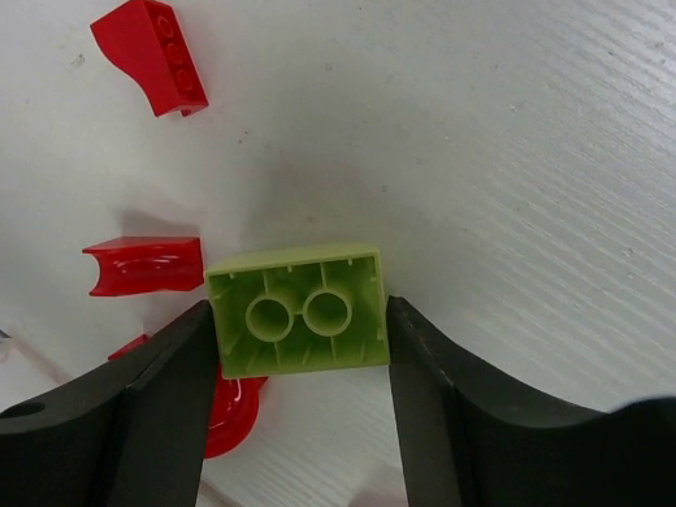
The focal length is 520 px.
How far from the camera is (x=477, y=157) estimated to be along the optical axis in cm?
13.6

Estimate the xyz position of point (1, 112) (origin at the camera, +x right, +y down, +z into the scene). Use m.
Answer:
(-0.118, -0.050, 0.174)

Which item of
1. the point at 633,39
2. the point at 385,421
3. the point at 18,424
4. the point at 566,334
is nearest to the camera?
the point at 18,424

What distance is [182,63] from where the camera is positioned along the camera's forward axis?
148 millimetres

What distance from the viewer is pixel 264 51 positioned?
144mm

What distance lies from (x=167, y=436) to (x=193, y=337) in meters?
0.025

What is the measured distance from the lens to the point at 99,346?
7.38 inches

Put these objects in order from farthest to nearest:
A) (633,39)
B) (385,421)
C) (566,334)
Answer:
(385,421) > (566,334) > (633,39)

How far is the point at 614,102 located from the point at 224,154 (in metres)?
0.106

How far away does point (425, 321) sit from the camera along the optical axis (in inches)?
4.79

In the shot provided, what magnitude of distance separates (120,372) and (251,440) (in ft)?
0.322

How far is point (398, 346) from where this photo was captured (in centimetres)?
12.8

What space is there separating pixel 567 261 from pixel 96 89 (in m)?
0.151

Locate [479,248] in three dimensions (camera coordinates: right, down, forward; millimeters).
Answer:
(39, -1, 142)

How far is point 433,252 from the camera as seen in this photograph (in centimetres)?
14.5

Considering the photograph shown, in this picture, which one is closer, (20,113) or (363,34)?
(363,34)

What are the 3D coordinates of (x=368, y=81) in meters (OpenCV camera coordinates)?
(0.008, -0.047, 0.139)

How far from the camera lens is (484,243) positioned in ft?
0.462

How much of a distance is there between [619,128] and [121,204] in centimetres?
14.9

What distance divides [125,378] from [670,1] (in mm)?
140

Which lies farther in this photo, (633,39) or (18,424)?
(633,39)

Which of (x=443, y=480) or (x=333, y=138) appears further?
(x=333, y=138)

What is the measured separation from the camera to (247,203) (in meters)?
0.157
